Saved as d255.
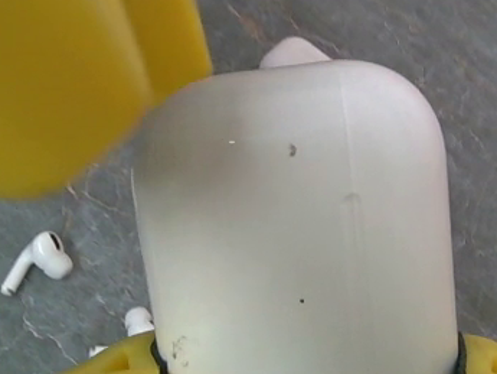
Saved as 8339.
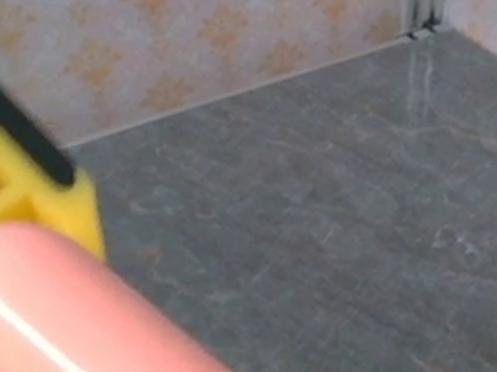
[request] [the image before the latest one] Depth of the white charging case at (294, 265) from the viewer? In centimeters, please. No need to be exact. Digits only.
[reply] 7
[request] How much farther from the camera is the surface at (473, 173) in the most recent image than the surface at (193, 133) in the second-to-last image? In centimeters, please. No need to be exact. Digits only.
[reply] 56
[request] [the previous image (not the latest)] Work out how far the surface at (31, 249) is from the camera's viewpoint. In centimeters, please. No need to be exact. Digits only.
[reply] 28
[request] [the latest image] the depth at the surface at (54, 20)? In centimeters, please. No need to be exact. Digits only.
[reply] 73
